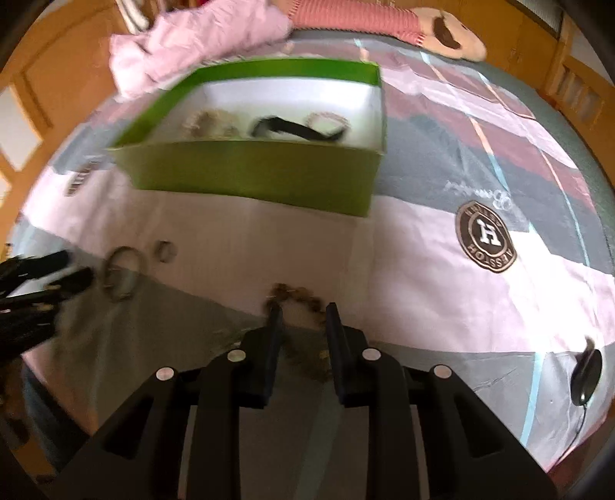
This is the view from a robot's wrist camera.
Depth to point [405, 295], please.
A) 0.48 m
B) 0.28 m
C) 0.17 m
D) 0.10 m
C
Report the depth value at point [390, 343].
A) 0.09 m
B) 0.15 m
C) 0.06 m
B
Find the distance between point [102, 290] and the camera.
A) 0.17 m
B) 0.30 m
A
